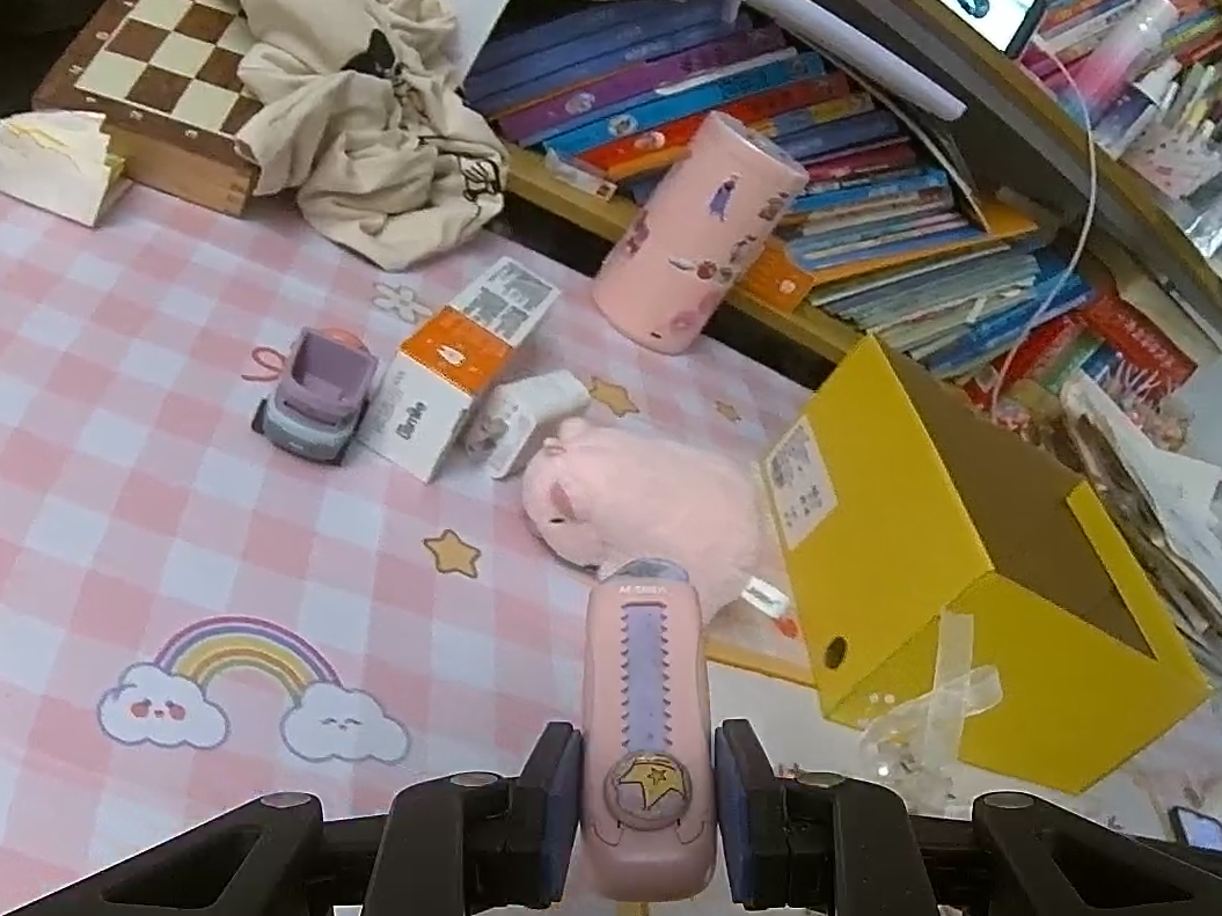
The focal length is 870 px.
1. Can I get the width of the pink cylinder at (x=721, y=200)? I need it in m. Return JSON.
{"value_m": 0.081}
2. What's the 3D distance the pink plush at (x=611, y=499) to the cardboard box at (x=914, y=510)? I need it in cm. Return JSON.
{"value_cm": 16.1}
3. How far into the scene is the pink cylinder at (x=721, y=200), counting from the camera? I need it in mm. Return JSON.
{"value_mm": 542}
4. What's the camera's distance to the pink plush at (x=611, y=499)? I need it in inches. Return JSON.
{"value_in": 14.3}
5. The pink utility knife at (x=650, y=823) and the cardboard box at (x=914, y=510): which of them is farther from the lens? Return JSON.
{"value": "cardboard box"}
